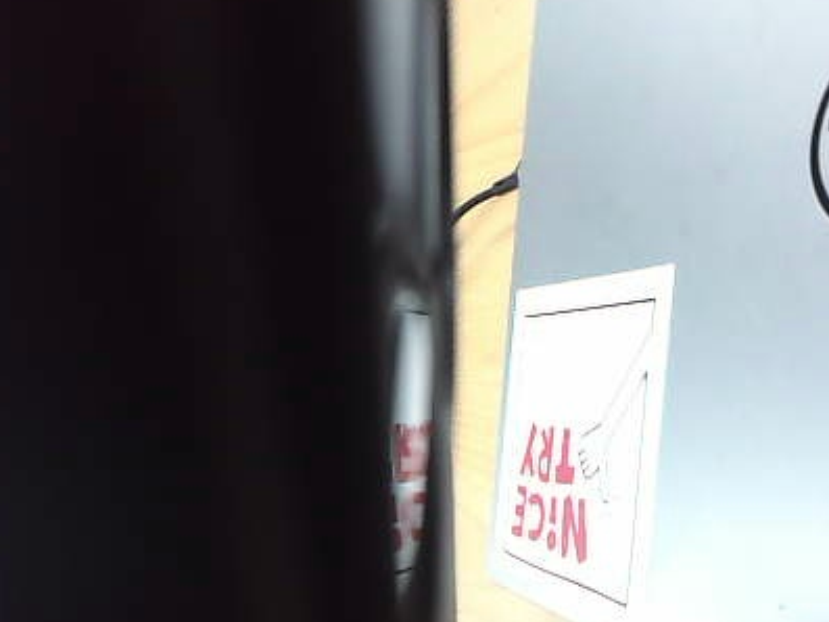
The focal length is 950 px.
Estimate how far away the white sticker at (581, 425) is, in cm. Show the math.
Actual size ~ 8.6 cm
Opposite edges: (566, 588), (596, 278)
Apparent size = sqrt((596 - 566)**2 + (588 - 278)**2) = 311 px
Distance from the camera = focal length * actual size / apparent size = 950 * 8.6 / 311 = 26.3 cm
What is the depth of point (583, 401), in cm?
26.3
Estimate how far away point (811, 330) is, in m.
0.183
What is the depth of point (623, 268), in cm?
24.9
